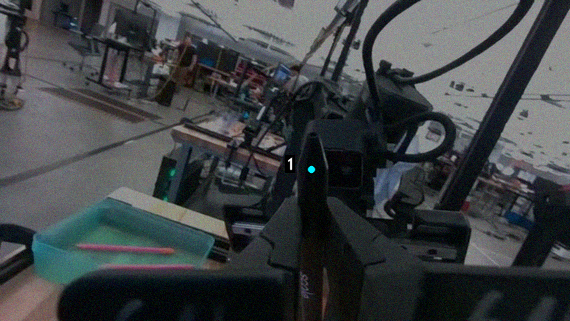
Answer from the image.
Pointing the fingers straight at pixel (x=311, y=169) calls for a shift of 0.1 inches to the left and 0.9 inches up.
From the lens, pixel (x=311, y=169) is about 3.6 inches away.
